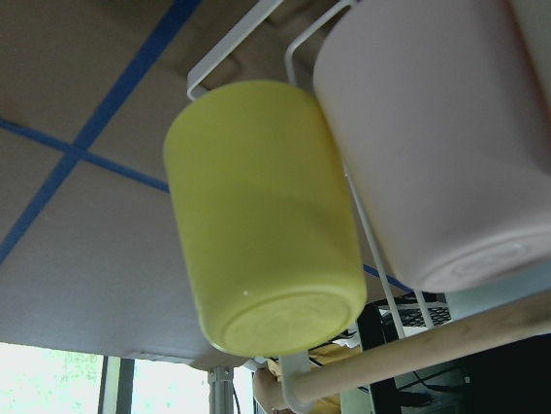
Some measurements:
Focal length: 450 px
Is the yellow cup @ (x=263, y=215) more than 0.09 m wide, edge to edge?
No

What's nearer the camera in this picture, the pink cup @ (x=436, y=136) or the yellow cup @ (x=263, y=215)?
The pink cup

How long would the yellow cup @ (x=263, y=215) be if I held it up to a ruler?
103 mm

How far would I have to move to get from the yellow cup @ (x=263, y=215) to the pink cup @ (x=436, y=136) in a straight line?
57 mm

